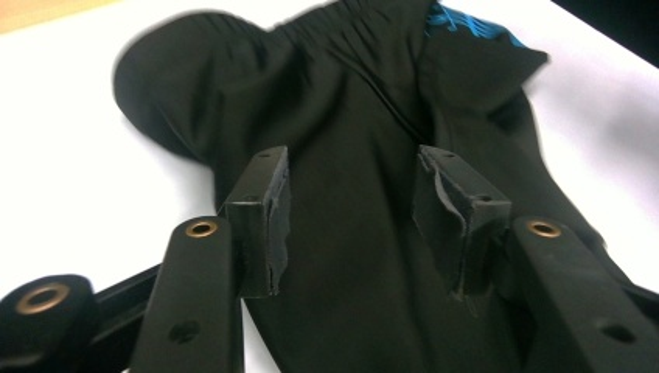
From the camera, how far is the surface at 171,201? About 17.6 cm from the camera.
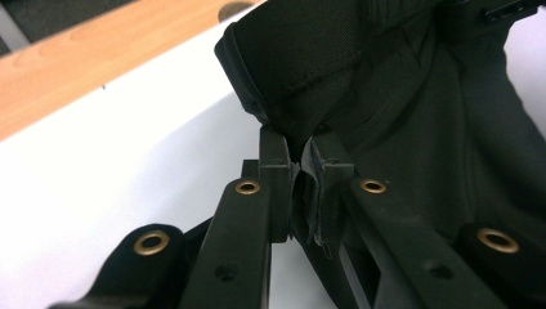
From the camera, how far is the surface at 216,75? About 22.2 cm from the camera.
